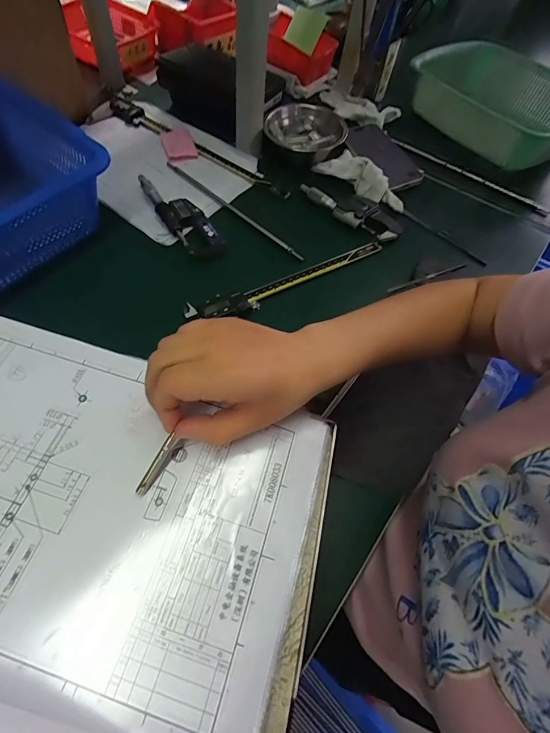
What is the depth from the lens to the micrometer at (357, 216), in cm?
55.6
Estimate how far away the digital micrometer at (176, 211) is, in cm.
53.4
